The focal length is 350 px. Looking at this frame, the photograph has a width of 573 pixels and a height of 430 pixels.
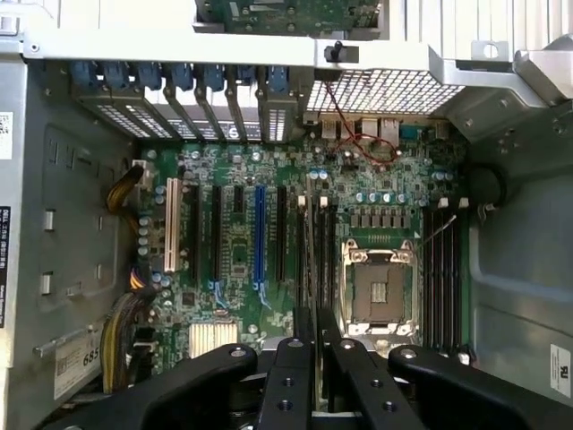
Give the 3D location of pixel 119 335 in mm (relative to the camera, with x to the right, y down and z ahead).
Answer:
(-119, 83, 250)

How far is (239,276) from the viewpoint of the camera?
0.34 m

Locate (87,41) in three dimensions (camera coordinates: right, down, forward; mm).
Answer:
(-107, -96, 188)

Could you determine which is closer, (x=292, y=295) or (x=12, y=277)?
(x=12, y=277)

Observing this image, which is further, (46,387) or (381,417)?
(46,387)

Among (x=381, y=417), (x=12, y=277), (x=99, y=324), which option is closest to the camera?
(x=381, y=417)

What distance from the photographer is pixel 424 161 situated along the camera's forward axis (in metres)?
0.35

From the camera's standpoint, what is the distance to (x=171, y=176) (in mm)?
338

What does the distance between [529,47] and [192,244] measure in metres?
0.42

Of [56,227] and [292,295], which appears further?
[292,295]

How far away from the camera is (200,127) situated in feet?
0.98

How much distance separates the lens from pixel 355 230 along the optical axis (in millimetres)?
344

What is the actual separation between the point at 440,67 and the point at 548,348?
0.684 feet

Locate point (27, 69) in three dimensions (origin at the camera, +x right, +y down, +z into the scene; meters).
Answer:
(-0.142, -0.082, 0.191)

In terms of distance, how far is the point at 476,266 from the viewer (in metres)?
0.34

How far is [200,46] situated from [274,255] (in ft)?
0.66

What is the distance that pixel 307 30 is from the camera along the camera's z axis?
13.32 inches

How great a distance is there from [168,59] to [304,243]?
201 millimetres

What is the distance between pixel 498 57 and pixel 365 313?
0.23 metres

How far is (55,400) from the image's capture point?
0.742 ft

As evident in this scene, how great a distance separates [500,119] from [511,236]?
10.1cm

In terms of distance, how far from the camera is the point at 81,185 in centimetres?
24.7

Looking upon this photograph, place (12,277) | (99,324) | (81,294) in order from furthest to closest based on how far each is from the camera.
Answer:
(99,324), (81,294), (12,277)
